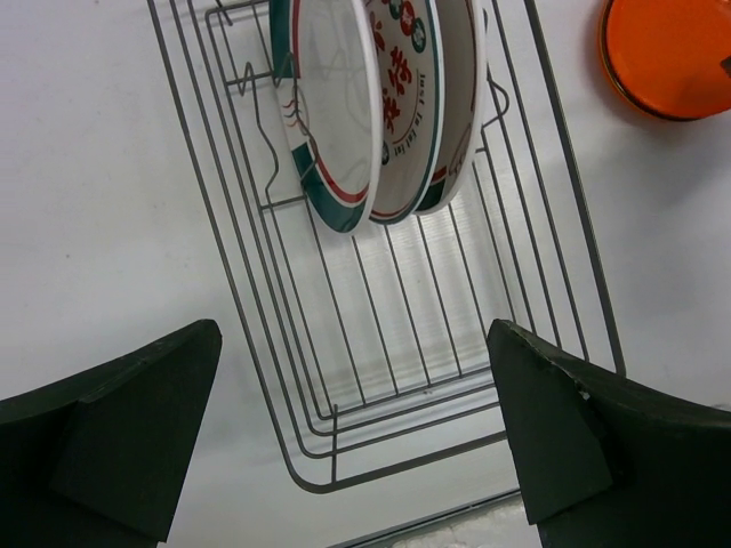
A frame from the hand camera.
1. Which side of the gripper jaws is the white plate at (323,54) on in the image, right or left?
Left
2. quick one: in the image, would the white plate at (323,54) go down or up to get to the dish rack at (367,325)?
Down
